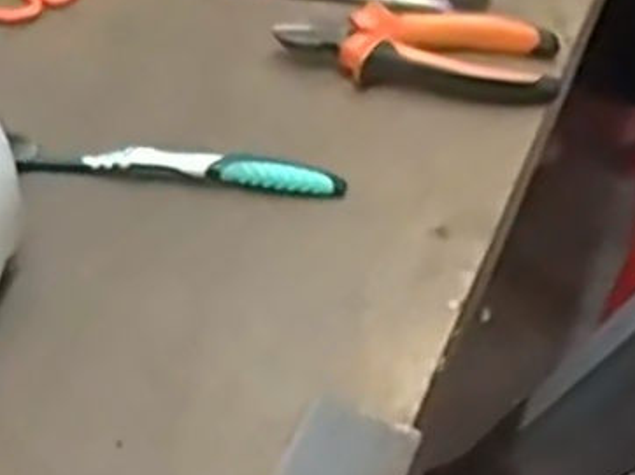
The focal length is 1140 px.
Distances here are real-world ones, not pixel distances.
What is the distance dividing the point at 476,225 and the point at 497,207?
0.02 metres

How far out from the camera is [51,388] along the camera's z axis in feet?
1.61

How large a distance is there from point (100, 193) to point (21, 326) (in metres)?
0.08

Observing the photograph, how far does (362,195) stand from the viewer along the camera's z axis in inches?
22.43

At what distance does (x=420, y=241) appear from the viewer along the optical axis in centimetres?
55.1

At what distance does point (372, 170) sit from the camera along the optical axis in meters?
0.58

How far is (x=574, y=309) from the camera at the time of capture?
1.50 m

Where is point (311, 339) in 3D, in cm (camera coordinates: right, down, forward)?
(-0.3, 4.6, 51.8)

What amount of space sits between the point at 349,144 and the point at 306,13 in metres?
0.10

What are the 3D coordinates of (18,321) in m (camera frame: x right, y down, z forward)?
(-0.135, 0.038, 0.509)

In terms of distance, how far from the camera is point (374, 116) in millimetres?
602

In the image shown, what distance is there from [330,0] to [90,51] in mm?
141

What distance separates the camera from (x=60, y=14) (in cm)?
65.3

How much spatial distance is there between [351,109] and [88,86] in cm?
14.6

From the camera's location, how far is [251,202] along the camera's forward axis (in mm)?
563

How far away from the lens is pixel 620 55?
1161mm

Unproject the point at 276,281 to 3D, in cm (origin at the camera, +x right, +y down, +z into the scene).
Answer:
(-2.0, 2.1, 53.8)

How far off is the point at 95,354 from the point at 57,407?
0.03 metres
